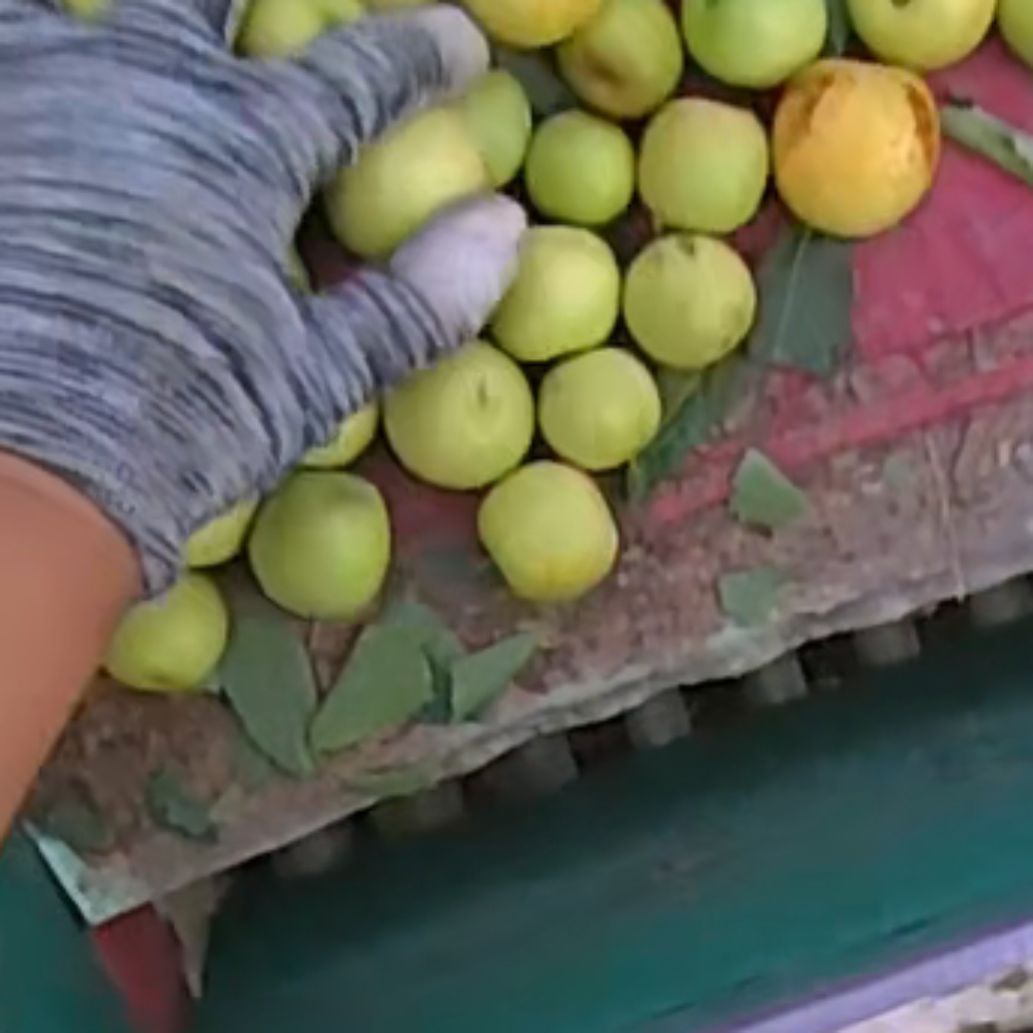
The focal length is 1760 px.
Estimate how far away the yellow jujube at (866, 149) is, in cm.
40.7
